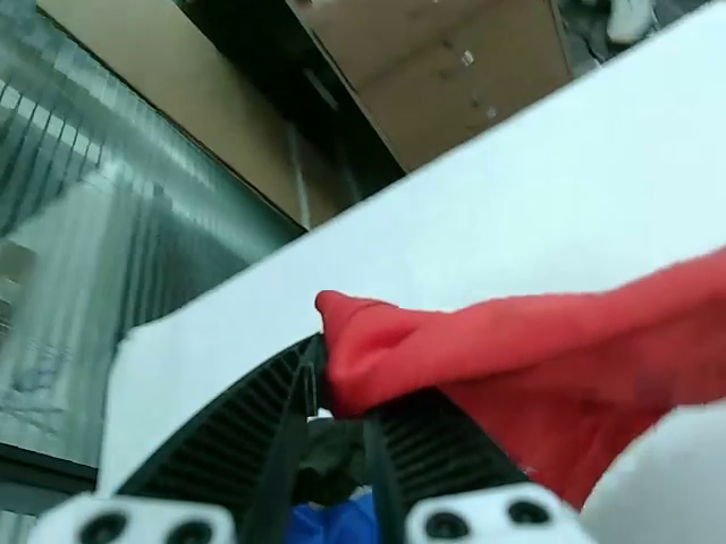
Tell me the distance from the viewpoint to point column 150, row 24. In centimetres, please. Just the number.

129.8

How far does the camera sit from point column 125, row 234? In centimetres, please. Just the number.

94.2

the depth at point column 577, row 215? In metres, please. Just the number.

0.456

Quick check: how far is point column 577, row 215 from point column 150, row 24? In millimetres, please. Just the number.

1253

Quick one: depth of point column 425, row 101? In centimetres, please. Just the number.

138.5

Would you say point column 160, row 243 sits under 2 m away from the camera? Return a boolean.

true

